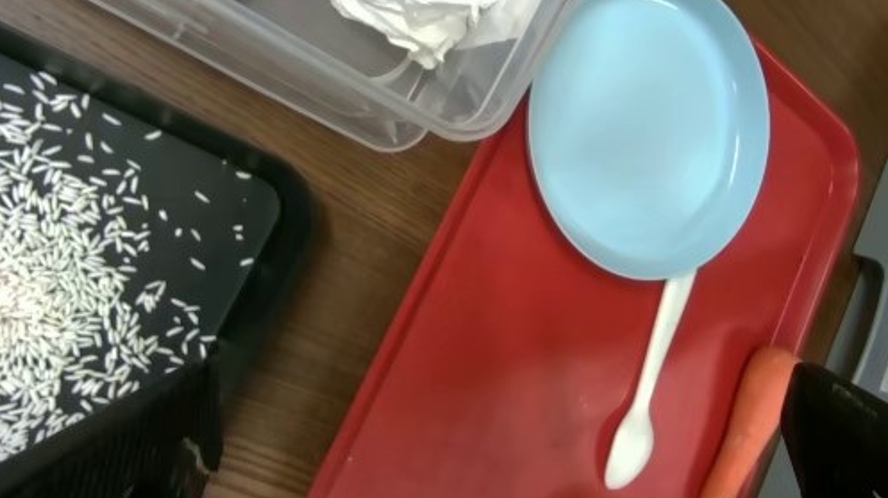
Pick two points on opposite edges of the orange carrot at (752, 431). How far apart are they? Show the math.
Real size ≈ 2.9 cm
Endpoints: (729, 423), (771, 438)
Size in the image = √((771 - 729)² + (438 - 423)²) = 45 px
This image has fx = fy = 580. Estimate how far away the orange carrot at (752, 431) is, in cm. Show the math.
Distance from the camera = focal length · real size / size in the image = 580 · 2.9 / 45 = 37.4 cm
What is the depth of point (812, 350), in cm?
45.5
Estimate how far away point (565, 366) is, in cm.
34.9
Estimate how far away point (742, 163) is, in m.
0.39
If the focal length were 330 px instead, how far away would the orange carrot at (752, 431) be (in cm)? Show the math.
Distance from the camera = focal length · real size / size in the image = 330 · 2.9 / 45 = 21.3 cm
